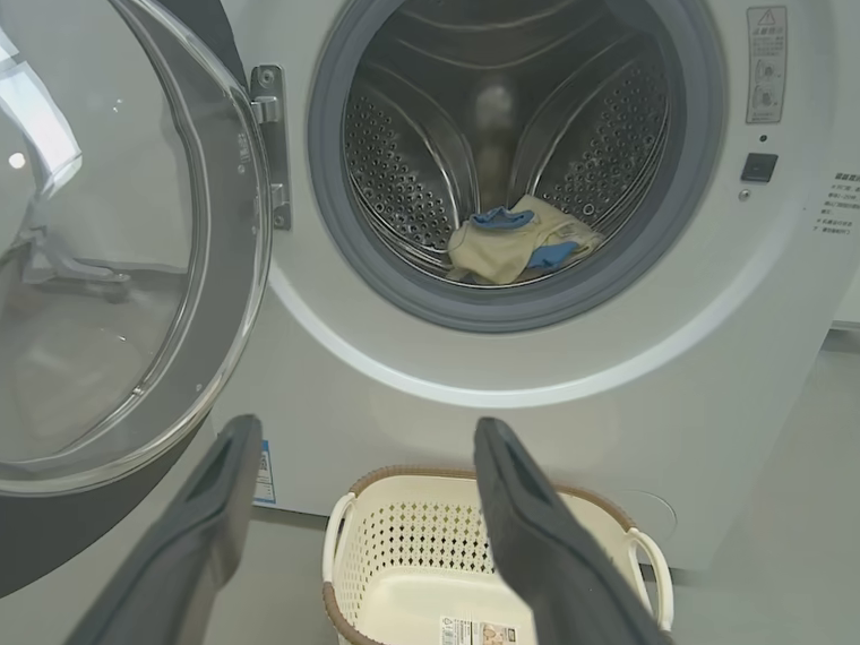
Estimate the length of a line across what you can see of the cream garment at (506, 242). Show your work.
True size ≈ 13.6 cm
Edges: (453, 262), (575, 218)
Apparent size = √((575 − 453)² + (262 − 218)²) = 130 px
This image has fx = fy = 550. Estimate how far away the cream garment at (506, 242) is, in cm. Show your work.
Depth = focal length × true size / apparent size = 550 × 13.6 / 130 = 57.5 cm
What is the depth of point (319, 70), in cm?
44.6
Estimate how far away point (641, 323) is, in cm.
50.2
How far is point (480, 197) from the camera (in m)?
0.830
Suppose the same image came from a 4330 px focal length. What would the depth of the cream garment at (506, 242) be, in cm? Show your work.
Depth = focal length × true size / apparent size = 4330 × 13.6 / 130 = 453.0 cm
